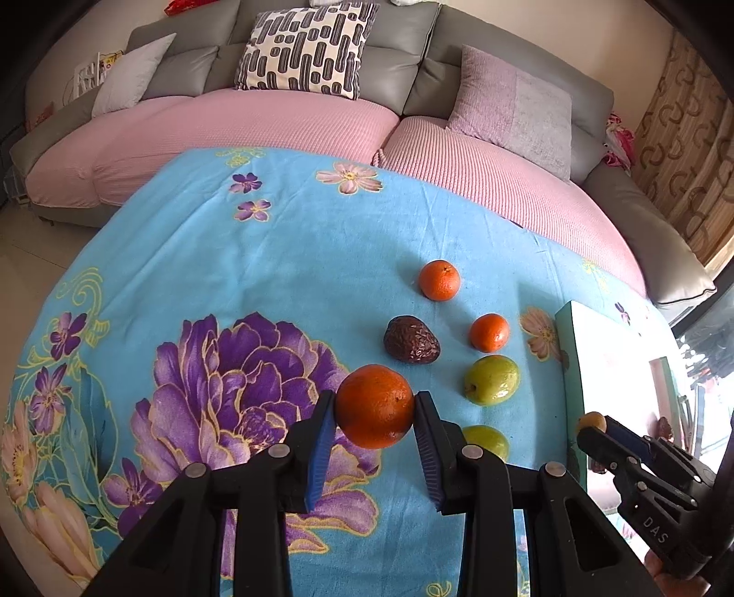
Question: Based on the image, is the tangerine at [373, 409] more than 6 centimetres across?
A) No
B) Yes
Answer: A)

Question: Tell me whether the tangerine at [373, 409] needs to go down or up in the image to reach the blue floral cloth at [253, 274].
A) up
B) down
Answer: A)

Question: If the blue floral cloth at [253, 274] stays put, which way does the tangerine at [373, 409] go to reach it, right or left?
A) left
B) right
Answer: A)

Question: If the robot picked up the blue floral cloth at [253, 274] and carried it to the tangerine at [373, 409], would that object end up farther from the camera or closer to it than where it started?
A) farther
B) closer
Answer: B)

